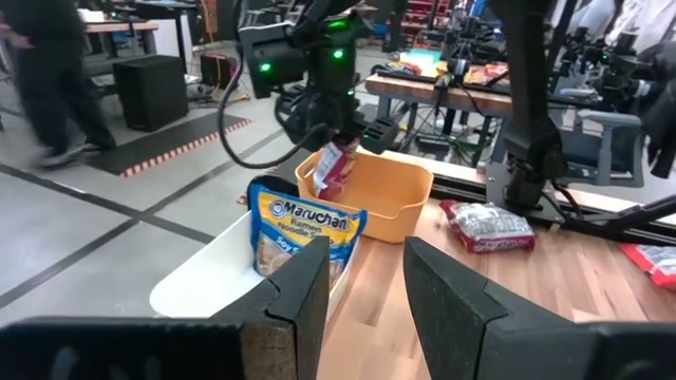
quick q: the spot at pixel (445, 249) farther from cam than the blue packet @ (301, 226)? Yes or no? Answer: Yes
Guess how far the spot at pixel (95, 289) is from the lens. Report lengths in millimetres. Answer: Approximately 1462 mm
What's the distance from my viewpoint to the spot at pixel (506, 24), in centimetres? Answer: Approximately 46.0 cm
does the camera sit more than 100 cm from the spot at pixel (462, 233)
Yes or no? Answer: No
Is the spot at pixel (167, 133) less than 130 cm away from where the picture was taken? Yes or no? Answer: No
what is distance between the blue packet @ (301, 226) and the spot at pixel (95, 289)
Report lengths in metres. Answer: Approximately 1.517 m
